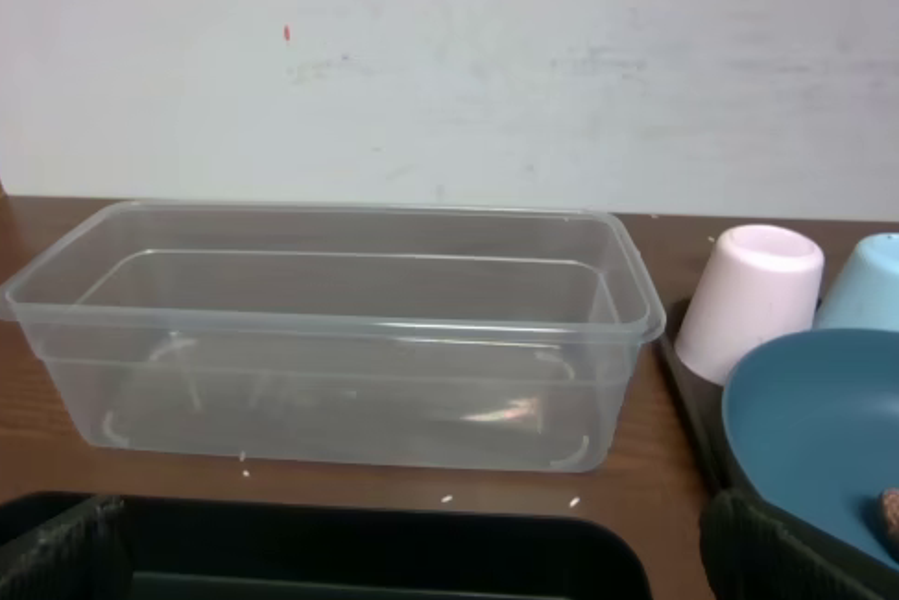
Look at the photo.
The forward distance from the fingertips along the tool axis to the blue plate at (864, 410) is 19.9 centimetres.
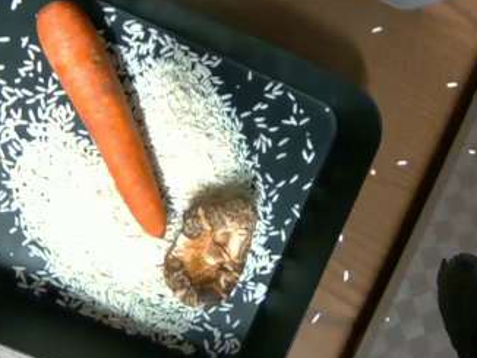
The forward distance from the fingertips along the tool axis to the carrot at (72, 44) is 15.9 centimetres.
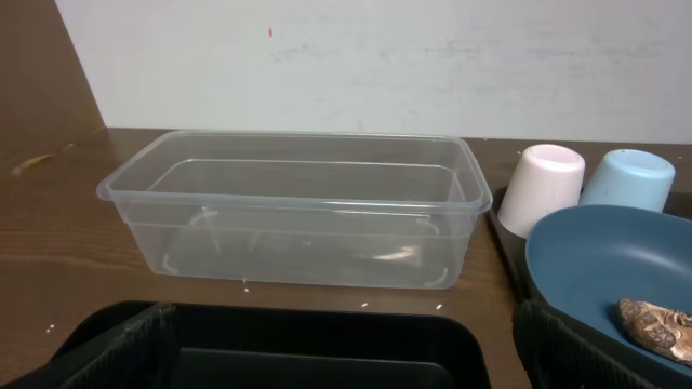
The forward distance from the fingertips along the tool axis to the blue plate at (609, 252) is 20.0 centimetres.
